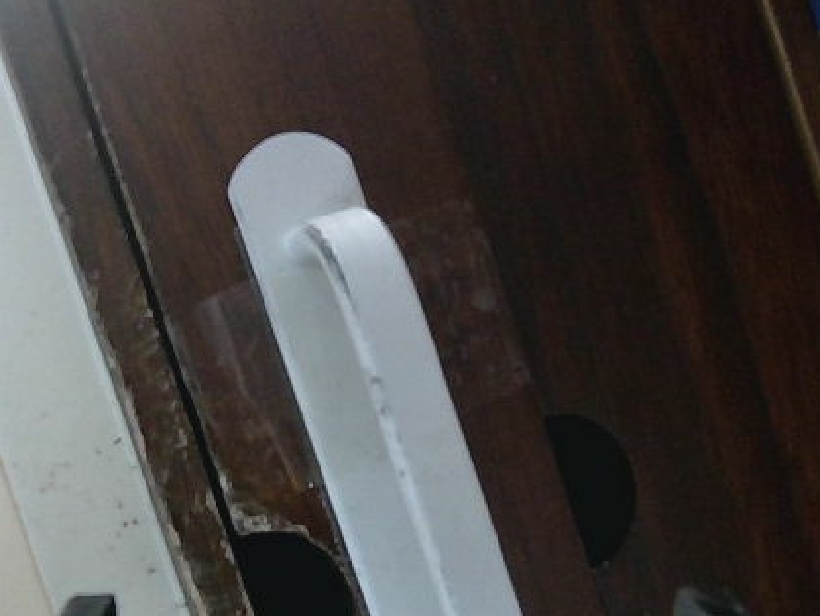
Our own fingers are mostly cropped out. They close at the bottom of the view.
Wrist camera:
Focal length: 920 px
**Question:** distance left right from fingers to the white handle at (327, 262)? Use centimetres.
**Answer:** 1.2 centimetres left

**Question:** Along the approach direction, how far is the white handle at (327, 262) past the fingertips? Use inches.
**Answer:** approx. 1.1 inches

